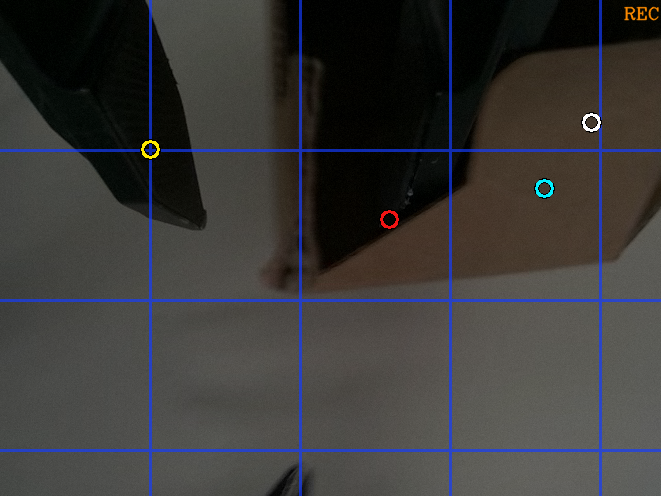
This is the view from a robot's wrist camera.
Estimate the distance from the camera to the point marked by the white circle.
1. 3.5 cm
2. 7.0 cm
2

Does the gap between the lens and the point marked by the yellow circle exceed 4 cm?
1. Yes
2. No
1

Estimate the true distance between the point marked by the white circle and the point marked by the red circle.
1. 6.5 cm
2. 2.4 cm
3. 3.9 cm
3

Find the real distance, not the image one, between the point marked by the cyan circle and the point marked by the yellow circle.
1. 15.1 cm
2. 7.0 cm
2

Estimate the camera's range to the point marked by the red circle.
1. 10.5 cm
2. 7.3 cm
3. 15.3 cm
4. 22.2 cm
2

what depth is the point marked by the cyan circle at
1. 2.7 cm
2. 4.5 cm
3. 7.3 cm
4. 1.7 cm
3

